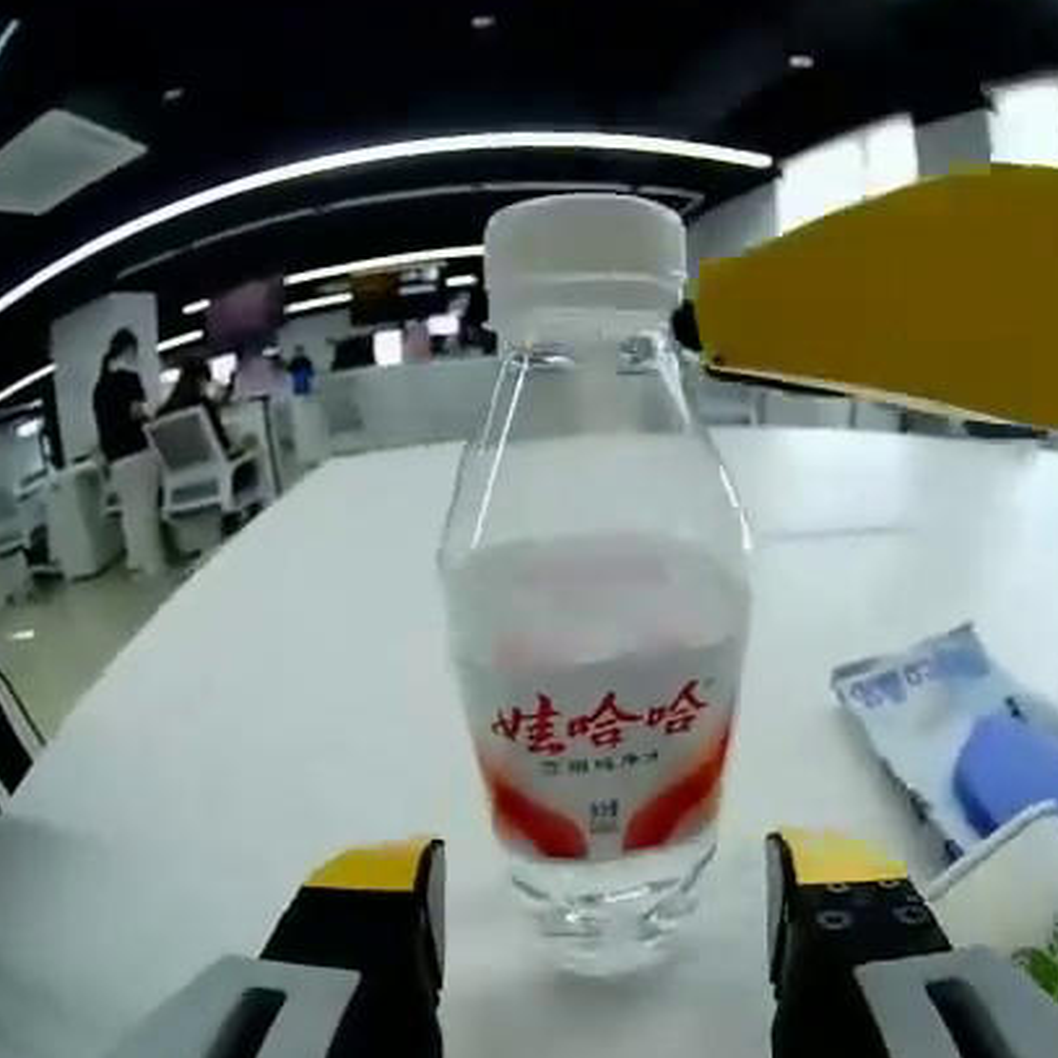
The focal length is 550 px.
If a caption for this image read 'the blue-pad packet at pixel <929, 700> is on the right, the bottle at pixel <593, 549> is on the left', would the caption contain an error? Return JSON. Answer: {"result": "no"}
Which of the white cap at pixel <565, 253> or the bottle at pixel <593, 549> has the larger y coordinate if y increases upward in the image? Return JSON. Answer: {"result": "the white cap"}
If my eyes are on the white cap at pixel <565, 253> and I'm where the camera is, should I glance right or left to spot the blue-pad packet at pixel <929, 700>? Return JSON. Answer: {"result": "right"}
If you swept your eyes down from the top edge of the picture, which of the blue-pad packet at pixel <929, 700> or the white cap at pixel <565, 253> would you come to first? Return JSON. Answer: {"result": "the white cap"}
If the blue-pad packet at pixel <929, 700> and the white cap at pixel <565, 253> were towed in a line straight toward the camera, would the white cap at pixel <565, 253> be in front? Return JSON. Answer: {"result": "yes"}
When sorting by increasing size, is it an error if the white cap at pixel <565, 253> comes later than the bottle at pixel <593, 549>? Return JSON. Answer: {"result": "yes"}
